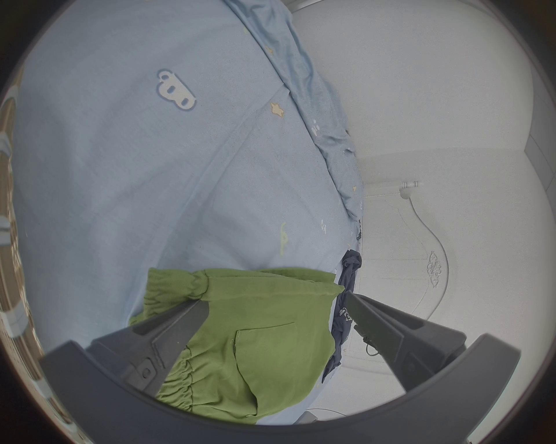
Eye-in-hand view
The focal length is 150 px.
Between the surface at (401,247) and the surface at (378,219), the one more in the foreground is the surface at (401,247).
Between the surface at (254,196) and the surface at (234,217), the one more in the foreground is the surface at (234,217).
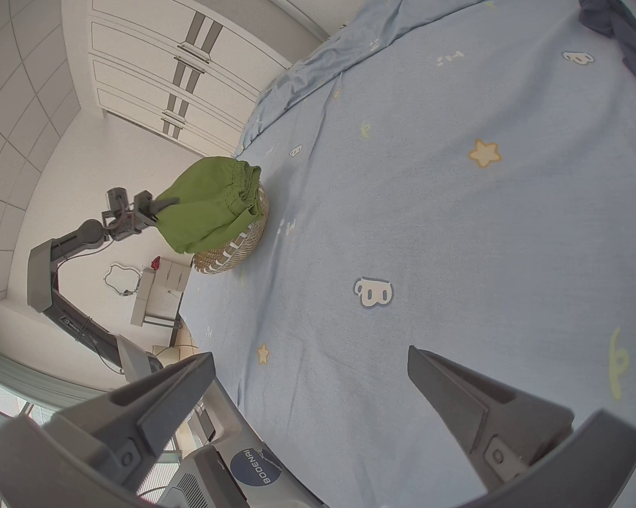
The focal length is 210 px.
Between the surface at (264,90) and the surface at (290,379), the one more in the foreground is the surface at (290,379).
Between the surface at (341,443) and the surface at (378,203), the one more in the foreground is the surface at (341,443).
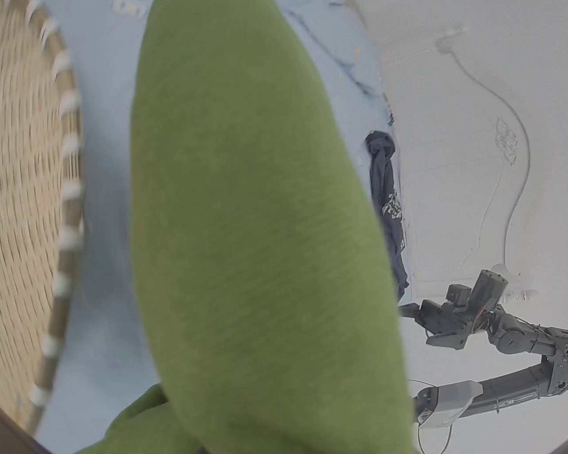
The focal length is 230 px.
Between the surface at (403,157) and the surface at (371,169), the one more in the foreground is the surface at (371,169).
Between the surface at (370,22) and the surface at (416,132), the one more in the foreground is the surface at (416,132).
